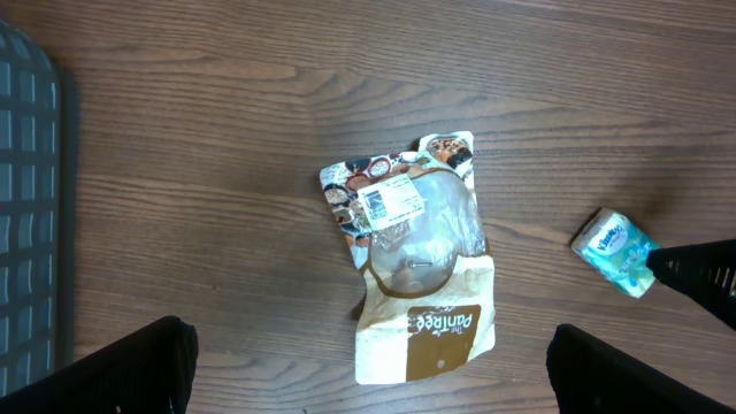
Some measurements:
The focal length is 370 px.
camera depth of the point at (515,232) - 374 millimeters
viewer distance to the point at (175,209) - 357 millimeters
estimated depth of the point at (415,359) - 324 millimeters
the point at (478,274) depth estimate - 341 millimeters
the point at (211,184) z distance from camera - 358 millimeters
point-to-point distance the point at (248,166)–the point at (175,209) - 82 millimeters
